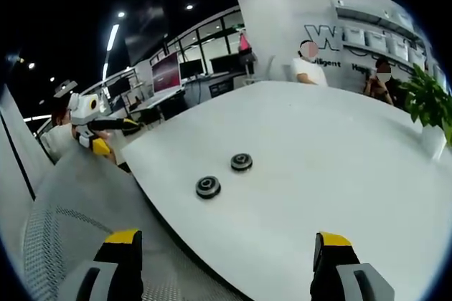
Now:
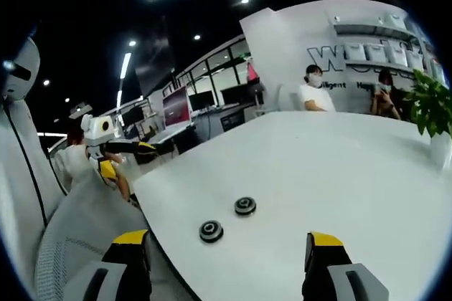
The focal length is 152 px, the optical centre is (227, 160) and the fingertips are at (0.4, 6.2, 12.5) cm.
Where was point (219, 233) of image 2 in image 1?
[216, 188]
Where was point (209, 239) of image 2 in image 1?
[206, 195]
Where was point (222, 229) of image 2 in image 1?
[219, 185]
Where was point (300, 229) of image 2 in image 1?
[296, 198]
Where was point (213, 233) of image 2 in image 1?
[210, 189]
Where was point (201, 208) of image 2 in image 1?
[195, 166]
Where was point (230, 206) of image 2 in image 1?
[226, 161]
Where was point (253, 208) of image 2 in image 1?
[249, 165]
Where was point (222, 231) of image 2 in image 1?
[220, 187]
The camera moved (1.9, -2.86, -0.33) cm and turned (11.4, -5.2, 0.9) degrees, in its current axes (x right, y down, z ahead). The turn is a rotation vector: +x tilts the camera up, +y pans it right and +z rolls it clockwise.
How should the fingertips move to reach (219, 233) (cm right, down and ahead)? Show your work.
Same point in image 1: (216, 188)
Lens distortion: too large to triangulate
Depth by eye ≈ 23.5 cm
Right of the camera ≈ -1.3 cm
Down from the camera ≈ 12.3 cm
Offset = (right, down, depth) - fingertips = (-1.3, 12.3, 23.5) - (0.4, 6.2, 12.5) = (-1.7, 6.1, 11.0) cm
Between the fingers? no
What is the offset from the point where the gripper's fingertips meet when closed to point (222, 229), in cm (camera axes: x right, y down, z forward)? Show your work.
Same point in image 1: (219, 185)
Lens distortion: too large to triangulate
Depth by eye ≈ 24.5 cm
Right of the camera ≈ -0.9 cm
Down from the camera ≈ 12.1 cm
Offset = (right, down, depth) - fingertips = (-0.9, 12.1, 24.5) - (0.4, 6.2, 12.5) = (-1.3, 5.9, 12.0) cm
Between the fingers? no
